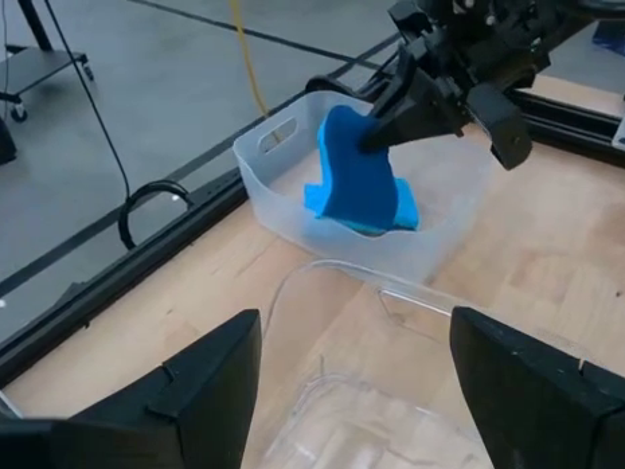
[INFO] the wavy blue sponge lateral position vs fingertips: right 2.9 centimetres
[INFO] the wavy blue sponge z-depth: 36.1 centimetres
